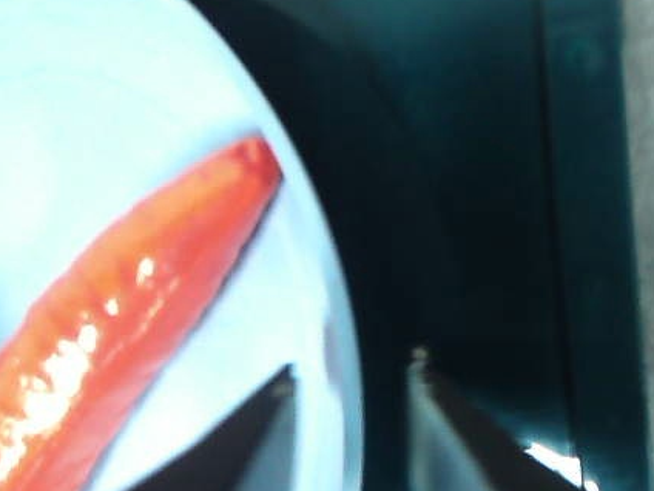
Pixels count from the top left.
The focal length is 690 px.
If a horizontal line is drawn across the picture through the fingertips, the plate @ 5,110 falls above it.
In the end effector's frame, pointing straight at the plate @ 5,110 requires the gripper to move up.
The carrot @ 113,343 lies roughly 2.2 inches from the fingertips.
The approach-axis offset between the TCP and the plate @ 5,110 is 3.0 inches.
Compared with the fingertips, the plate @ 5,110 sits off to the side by 3.5 inches to the left.
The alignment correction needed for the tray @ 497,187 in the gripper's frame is 1.0 inches to the right and 1.4 inches up.
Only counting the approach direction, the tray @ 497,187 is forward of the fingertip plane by 0.8 inches.
